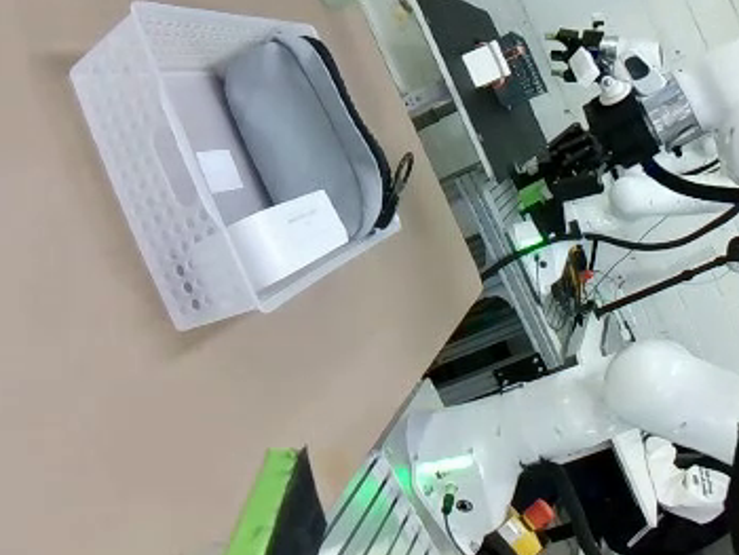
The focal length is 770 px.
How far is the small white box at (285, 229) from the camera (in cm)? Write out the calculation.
Actual span ~ 4.7 cm
Edge pixels: (275, 206), (303, 267)
Span in the image = sqrt((303 - 275)**2 + (267 - 206)**2) = 67 px
Depth = focal length * actual span / span in the image = 770 * 4.7 / 67 = 54.0 cm
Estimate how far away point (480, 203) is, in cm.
226.5
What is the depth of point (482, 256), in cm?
227.5
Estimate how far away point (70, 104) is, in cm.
45.6
